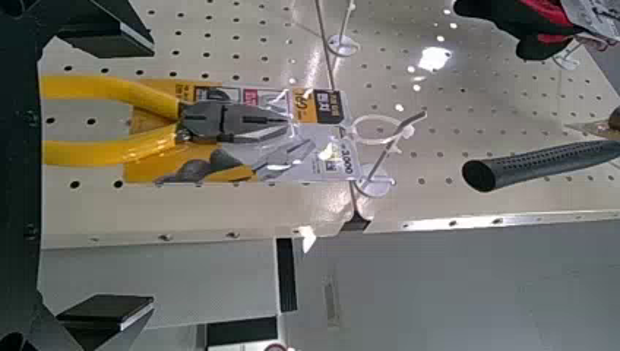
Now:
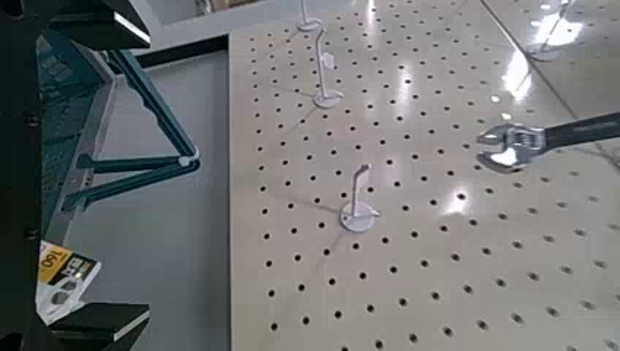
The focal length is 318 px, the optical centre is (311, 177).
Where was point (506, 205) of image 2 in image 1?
[215, 48]
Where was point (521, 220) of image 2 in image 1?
[221, 60]
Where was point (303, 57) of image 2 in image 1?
out of view
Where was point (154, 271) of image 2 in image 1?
out of view
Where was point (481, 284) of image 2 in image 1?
hidden
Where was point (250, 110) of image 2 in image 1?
out of view
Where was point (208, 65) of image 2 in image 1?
out of view
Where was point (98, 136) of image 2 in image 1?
out of view
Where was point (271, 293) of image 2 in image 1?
out of view
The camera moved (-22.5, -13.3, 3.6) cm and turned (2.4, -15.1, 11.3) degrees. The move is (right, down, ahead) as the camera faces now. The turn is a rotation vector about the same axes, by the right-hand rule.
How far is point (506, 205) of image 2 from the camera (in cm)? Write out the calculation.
In image 1: (215, 48)
Lens distortion: small
With the camera's turn undone = (215, 48) rotated by (-2.4, 15.1, -11.3) degrees = (281, 81)
Disparity in x = 281 - 506 = -225 px
Pixels from centre = 281 - 311 = -30 px
Depth = (focal length * move right - pixels from centre * move ahead) / disparity = (318 * (-22.5) - (-30) * 3.6) / (-225) = (-7155 - (-108)) / (-225) = -7047 / (-225) = 31.3 cm
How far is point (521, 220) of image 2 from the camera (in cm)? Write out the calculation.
In image 1: (221, 60)
Lens distortion: small
With the camera's turn undone = (221, 60) rotated by (-2.4, 15.1, -11.3) degrees = (289, 90)
Disparity in x = 289 - 521 = -232 px
Pixels from centre = 289 - 311 = -22 px
Depth = (focal length * move right - pixels from centre * move ahead) / disparity = (318 * (-22.5) - (-22) * 3.6) / (-232) = (-7155 - (-79.2)) / (-232) = -7075.8 / (-232) = 30.5 cm
